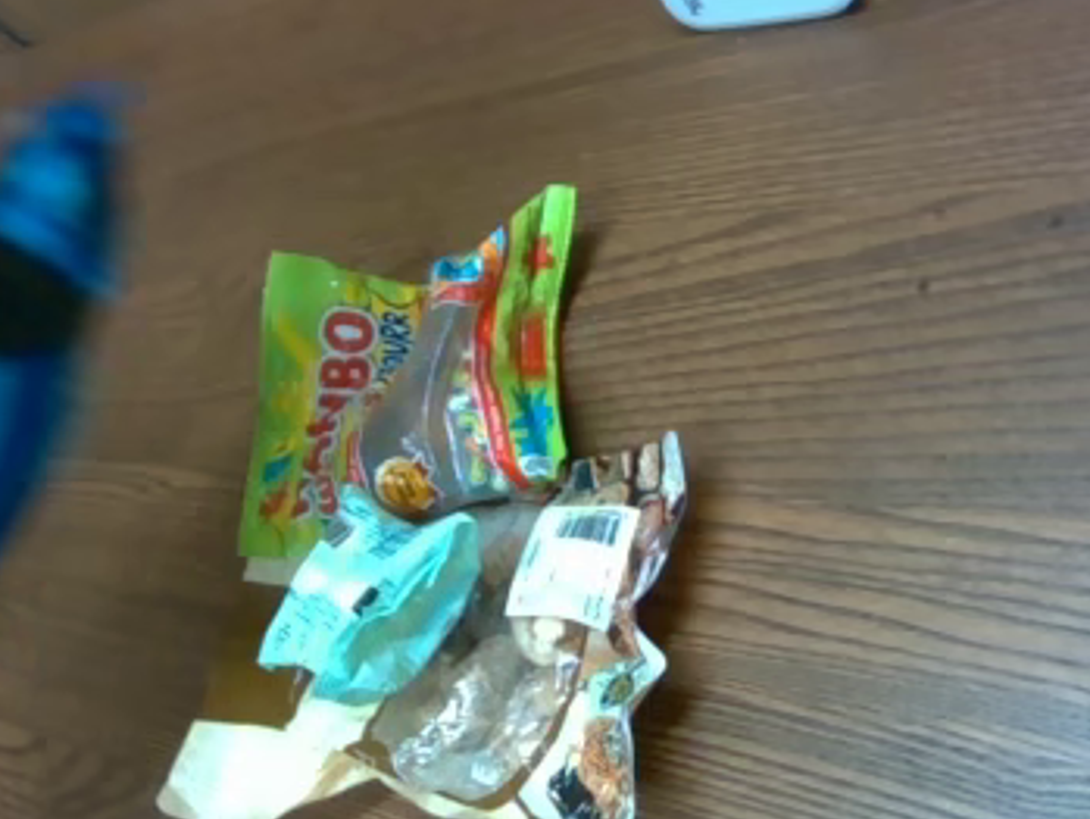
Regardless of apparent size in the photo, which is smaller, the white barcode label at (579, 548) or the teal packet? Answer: white barcode label
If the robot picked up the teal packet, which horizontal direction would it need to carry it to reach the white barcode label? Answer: right
